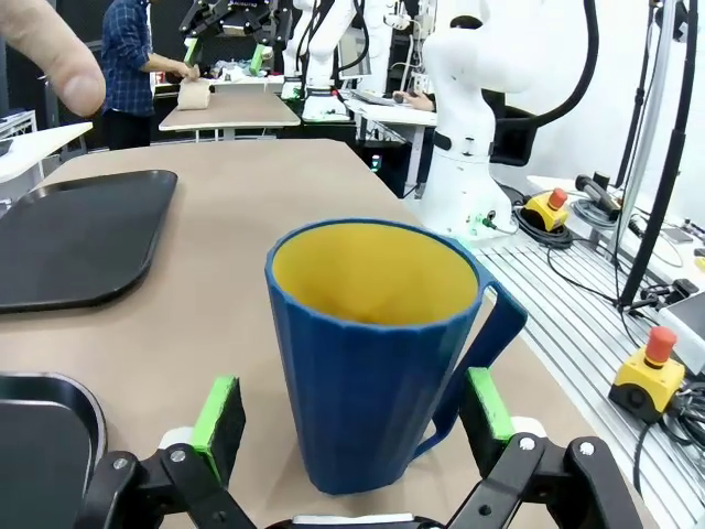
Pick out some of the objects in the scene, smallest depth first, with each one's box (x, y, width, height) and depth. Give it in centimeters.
blue mug: [265, 218, 262, 277]; 11.1 cm
black tray: [0, 171, 177, 142]; 36.6 cm
paper roll: [177, 79, 33, 31]; 176.3 cm

